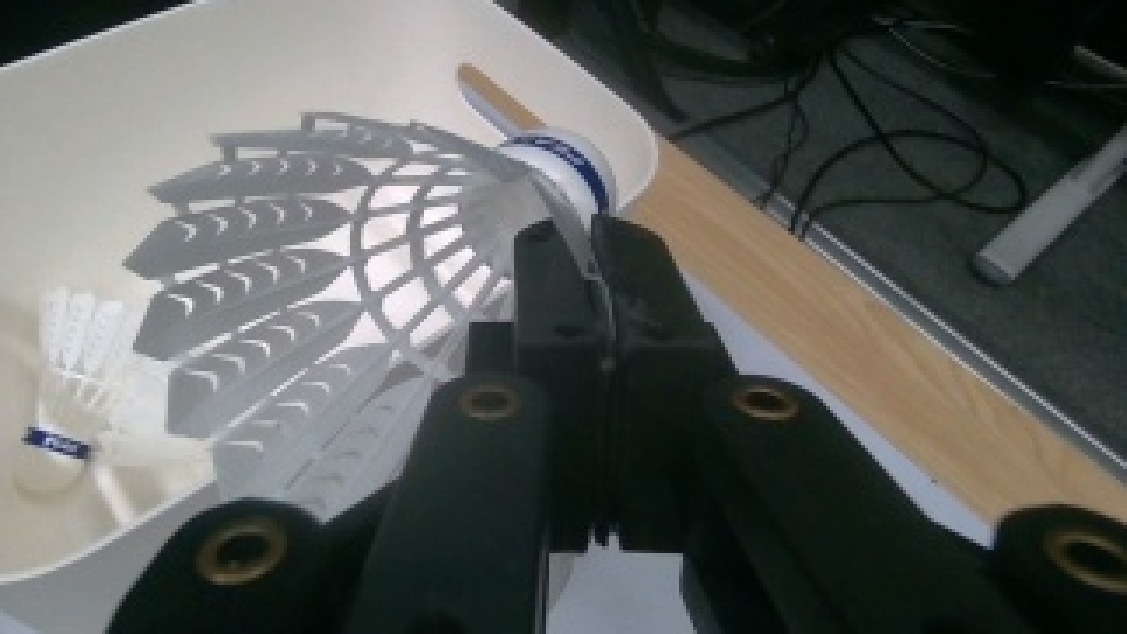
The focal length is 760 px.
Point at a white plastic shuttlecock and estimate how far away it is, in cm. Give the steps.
Location: (89, 327)
Edges: (68, 293), (109, 460)
Apparent span = sqrt((109 - 68)**2 + (460 - 293)**2) = 172 px
Actual span ~ 7.2 cm
Distance from the camera = focal length * actual span / apparent span = 760 * 7.2 / 172 = 31.8 cm
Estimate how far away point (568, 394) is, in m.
0.082
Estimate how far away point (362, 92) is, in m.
0.393
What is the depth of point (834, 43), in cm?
174.0
